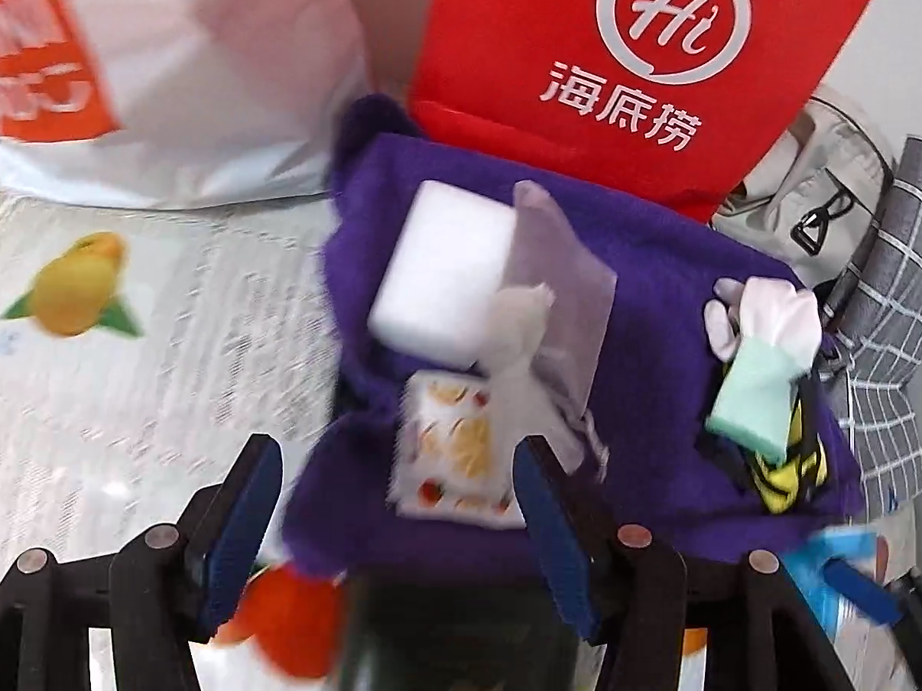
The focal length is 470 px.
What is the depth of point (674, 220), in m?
0.266
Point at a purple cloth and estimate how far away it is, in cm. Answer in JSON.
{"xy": [657, 374], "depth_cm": 24.2}
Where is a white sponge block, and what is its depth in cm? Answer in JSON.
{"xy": [449, 257], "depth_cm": 20.8}
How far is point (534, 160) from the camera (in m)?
0.258
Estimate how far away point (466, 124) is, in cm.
24.9
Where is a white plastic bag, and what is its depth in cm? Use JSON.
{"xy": [147, 25], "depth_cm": 11.4}
